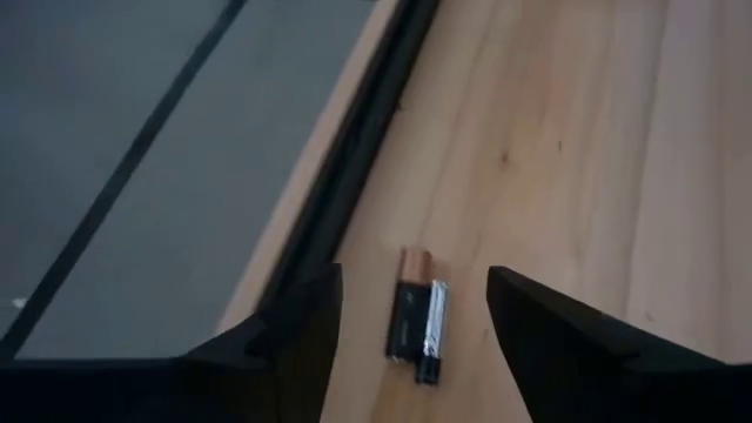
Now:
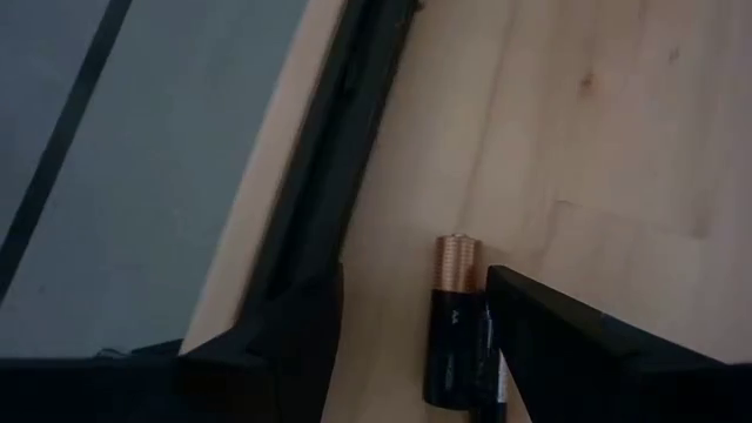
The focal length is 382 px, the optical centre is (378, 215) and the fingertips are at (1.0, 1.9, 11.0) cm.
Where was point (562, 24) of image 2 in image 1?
[490, 122]
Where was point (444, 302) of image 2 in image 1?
[403, 288]
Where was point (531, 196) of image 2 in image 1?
[465, 227]
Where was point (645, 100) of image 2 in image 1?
[541, 172]
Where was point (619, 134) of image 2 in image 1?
[524, 192]
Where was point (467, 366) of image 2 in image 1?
[416, 330]
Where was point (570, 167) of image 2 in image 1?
[491, 210]
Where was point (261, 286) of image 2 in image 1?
[276, 283]
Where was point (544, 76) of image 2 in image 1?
[477, 154]
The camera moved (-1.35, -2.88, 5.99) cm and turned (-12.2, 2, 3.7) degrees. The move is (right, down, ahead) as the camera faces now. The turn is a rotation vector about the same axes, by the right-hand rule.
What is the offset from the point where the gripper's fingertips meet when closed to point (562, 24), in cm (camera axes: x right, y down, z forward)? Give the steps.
In image 1: (490, 122)
Lens distortion: small
With the camera's turn undone = (490, 122) rotated by (12.2, -2, -3.7) degrees = (475, 24)
Shift in x = 475 − 562 = -87 px
Pixels from centre = 475 − 378 = 97 px
Depth = (focal length × move right − pixels from centre × move ahead) / shift = (382 × (-1.35) − 97 × 5.99) / (-87) = (-515.7 − 581.03) / (-87) = -1096.73 / (-87) = 12.6 cm
Right of the camera = (x − centre x) × depth / focal length = (562 − 378) × 12.6 / 382 = 6.1 cm
Down from the camera = (y − centre y) × depth / focal length = (24 − 215) × 12.6 / 382 = -6.3 cm
From the fingertips = (right, down, depth) − fingertips = (6.1, -6.3, 12.6) − (1.0, 1.9, 11.0) = (5.1, -8.2, 1.6) cm
Would the fingertips close on that exact spot? no
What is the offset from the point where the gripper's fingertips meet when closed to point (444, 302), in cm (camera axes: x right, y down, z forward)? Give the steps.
In image 1: (403, 288)
Lens distortion: small
With the camera's turn undone = (403, 288) rotated by (12.2, -2, -3.7) degrees = (391, 204)
Shift in y = 204 − 302 = -98 px
Pixels from centre = 204 − 215 = -11 px
Depth = (focal length × move down − pixels from centre × move ahead) / shift = (382 × (-2.88) − (-11) × 5.99) / (-98) = (-1100.16 − (-65.89)) / (-98) = -1034.27 / (-98) = 10.6 cm
Right of the camera = (x − centre x) × depth / focal length = (444 − 378) × 10.6 / 382 = 1.8 cm
Down from the camera = (y − centre y) × depth / focal length = (302 − 215) × 10.6 / 382 = 2.4 cm
From the fingertips = (right, down, depth) − fingertips = (1.8, 2.4, 10.6) − (1.0, 1.9, 11.0) = (0.8, 0.5, -0.4) cm
Would the fingertips close on that exact spot? yes
